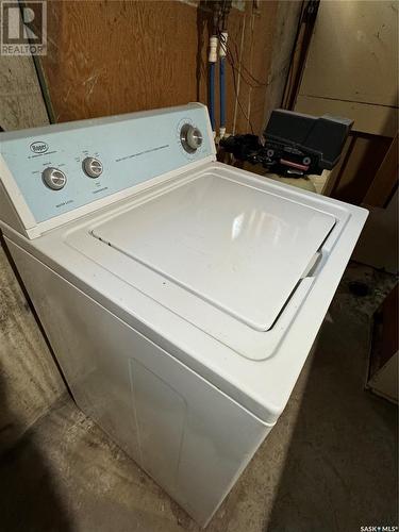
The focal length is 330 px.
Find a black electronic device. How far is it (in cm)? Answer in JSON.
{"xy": [293, 144], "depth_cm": 112.6}
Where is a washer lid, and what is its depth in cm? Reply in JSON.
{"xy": [222, 244], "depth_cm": 69.0}
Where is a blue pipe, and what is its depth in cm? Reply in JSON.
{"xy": [222, 92], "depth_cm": 116.2}
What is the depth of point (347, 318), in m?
1.652
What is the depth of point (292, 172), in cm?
113.9
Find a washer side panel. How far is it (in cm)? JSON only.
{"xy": [145, 396], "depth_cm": 67.3}
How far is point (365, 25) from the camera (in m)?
1.575
